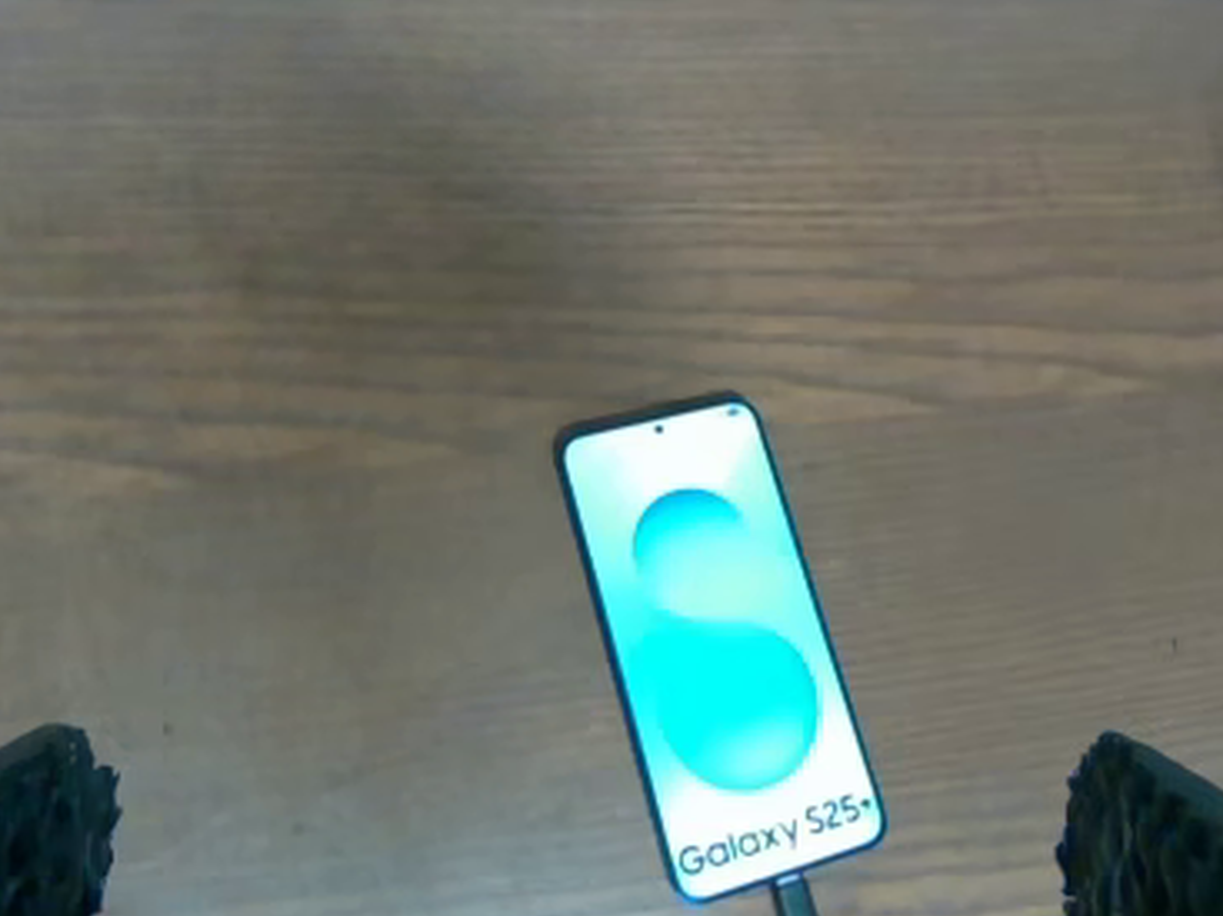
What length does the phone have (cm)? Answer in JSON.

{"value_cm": 15.9}

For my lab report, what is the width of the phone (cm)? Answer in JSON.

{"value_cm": 7.4}

